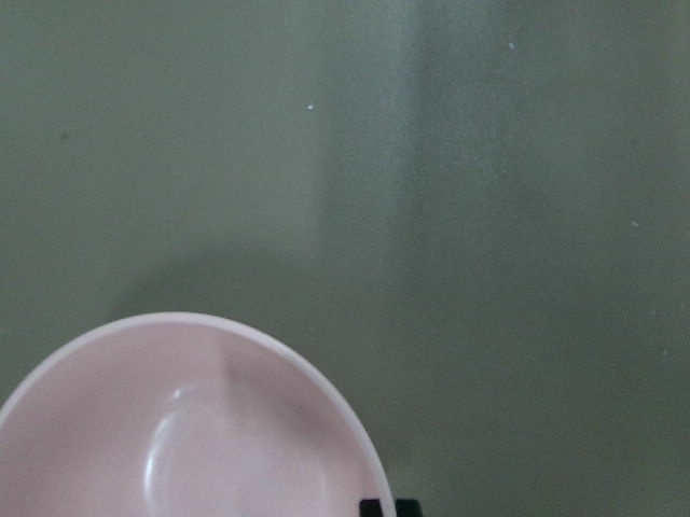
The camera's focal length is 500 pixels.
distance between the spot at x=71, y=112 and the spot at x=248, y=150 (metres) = 0.091
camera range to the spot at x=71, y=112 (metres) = 0.237
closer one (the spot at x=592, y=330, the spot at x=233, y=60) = spot at x=592, y=330
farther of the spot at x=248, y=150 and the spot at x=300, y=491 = spot at x=248, y=150
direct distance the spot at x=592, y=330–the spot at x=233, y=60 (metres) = 0.195
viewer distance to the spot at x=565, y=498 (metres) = 0.185
